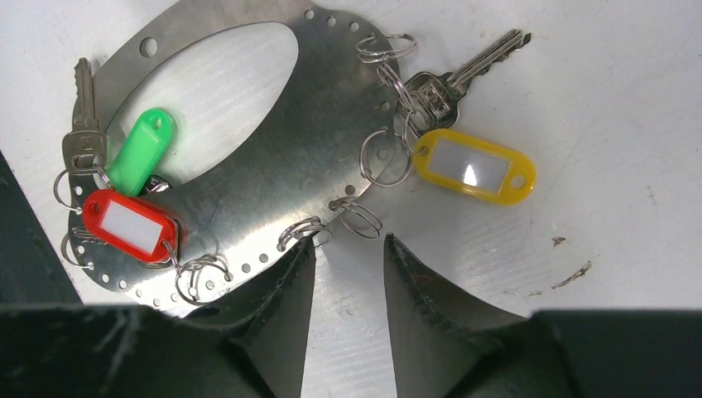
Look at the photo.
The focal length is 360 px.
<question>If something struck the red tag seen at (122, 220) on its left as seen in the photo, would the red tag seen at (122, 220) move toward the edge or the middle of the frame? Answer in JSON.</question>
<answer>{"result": "the middle"}</answer>
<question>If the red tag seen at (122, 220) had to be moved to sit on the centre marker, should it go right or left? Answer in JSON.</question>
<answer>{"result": "right"}</answer>
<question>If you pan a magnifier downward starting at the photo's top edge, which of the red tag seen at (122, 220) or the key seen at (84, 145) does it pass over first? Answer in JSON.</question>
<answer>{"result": "the key"}</answer>
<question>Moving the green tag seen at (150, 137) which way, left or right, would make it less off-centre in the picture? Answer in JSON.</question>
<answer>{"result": "right"}</answer>
